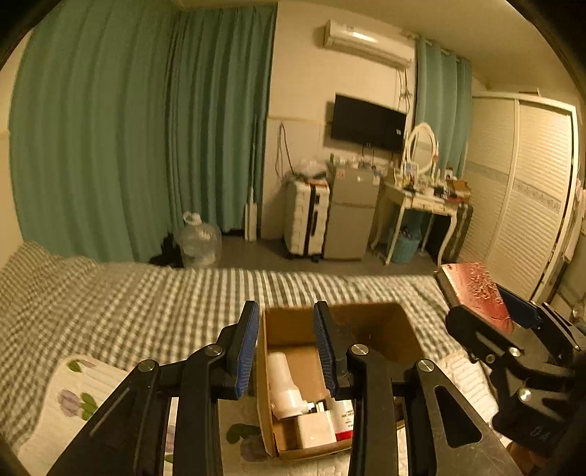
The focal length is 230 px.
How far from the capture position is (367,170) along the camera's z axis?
65.04 inches

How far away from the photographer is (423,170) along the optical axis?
1.871 metres

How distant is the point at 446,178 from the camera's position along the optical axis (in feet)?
6.165

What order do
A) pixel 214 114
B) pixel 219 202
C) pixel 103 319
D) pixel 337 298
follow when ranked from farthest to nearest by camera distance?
pixel 219 202, pixel 214 114, pixel 337 298, pixel 103 319

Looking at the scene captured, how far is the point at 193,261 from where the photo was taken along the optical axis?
1536 mm

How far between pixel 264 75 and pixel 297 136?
26.24 inches

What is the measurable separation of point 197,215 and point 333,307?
1388 millimetres

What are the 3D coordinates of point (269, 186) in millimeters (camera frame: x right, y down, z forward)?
(-140, -595, 2028)

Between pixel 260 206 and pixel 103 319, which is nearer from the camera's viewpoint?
pixel 103 319

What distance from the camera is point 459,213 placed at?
175.7 cm

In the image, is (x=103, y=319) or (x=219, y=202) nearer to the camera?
(x=103, y=319)

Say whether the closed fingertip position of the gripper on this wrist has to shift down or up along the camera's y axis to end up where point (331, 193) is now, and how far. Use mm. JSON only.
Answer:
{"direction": "up", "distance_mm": 478}

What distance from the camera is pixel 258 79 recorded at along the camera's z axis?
157.7 centimetres

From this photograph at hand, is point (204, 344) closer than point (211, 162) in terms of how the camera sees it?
Yes

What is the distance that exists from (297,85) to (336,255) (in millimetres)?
1569

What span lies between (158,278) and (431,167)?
2460 millimetres

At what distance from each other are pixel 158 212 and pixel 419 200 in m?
2.265

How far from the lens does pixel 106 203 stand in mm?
995

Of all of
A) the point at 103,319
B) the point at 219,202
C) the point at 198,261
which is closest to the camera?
the point at 103,319

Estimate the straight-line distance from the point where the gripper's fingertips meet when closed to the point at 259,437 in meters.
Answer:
0.241

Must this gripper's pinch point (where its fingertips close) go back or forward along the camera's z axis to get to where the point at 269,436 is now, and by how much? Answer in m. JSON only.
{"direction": "forward", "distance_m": 0.029}

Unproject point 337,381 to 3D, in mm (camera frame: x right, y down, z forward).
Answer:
(17, 43, 64)

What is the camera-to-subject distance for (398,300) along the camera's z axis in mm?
473

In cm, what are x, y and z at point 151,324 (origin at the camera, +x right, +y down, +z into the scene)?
(-23.7, 13.1, 33.6)

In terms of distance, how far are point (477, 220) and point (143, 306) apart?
2707 mm

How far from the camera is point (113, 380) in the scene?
0.220 m

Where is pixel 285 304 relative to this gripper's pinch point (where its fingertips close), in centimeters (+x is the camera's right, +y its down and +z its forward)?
(0.2, 6.9, 29.7)
